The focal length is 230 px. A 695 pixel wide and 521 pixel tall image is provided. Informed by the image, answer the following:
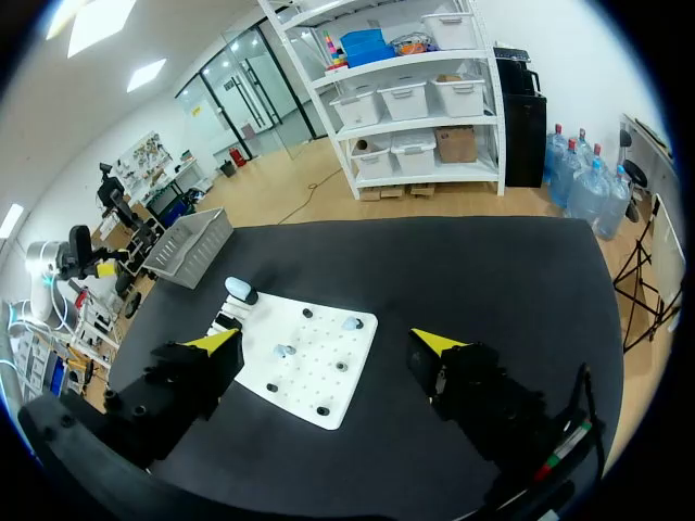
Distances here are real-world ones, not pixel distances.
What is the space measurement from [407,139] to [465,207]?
61.2cm

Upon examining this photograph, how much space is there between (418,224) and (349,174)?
1414 mm

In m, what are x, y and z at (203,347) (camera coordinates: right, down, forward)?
(-0.053, 0.038, 0.077)

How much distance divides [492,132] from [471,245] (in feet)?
5.422

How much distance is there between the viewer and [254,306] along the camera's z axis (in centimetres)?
38.1

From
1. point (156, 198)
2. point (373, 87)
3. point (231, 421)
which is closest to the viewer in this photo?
point (231, 421)

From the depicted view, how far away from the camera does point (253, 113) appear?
10.814 feet

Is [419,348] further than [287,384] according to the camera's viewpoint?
No

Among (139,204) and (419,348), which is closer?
(419,348)

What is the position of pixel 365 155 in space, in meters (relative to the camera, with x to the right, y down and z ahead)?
(0.217, -0.667, 1.462)

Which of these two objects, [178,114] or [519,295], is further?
[178,114]

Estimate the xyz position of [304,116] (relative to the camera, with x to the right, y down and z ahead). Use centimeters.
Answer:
(-45.5, -214.5, 313.0)

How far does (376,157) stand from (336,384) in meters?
1.511

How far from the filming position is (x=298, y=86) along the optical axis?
2749mm

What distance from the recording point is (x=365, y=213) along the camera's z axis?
168.5 cm

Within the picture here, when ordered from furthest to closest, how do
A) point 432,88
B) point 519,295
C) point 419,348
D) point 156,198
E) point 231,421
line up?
point 156,198 → point 432,88 → point 231,421 → point 519,295 → point 419,348

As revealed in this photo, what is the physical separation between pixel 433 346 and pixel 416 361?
1.5 centimetres

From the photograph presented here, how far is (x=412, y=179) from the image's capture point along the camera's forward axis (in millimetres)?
1486

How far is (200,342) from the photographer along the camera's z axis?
0.263 feet

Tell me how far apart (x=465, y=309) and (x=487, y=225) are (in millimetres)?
158

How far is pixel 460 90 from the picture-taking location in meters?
0.863

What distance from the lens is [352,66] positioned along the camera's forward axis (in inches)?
41.28

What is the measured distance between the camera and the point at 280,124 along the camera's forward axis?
326.5 centimetres
